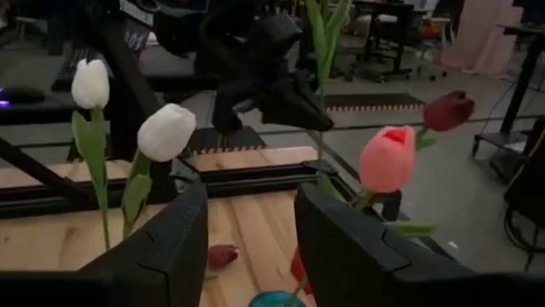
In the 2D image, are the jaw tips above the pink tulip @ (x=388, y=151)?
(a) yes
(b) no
(b) no
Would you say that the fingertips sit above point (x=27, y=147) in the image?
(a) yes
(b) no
(b) no
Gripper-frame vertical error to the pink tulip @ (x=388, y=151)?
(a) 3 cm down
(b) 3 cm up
(a) 3 cm down
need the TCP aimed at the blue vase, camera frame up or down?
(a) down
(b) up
(a) down
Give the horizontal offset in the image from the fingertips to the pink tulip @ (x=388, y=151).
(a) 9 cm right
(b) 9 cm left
(a) 9 cm right
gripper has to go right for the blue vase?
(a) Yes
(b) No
(a) Yes
